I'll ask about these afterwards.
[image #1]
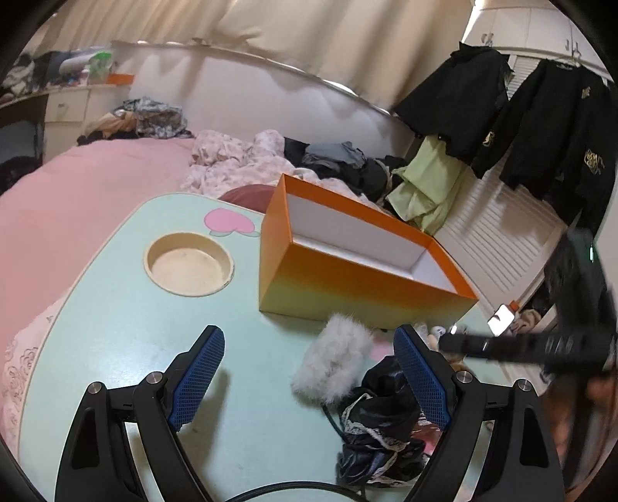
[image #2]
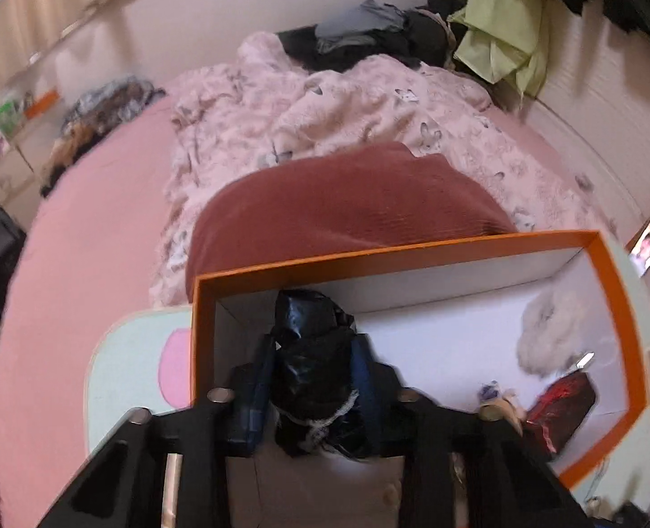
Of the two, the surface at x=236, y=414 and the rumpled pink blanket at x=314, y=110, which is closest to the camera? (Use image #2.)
surface at x=236, y=414

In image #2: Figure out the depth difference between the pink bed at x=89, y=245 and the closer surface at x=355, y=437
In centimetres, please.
36.1

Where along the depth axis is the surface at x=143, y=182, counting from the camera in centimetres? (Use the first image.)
57.4

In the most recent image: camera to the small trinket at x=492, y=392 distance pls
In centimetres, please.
12.8

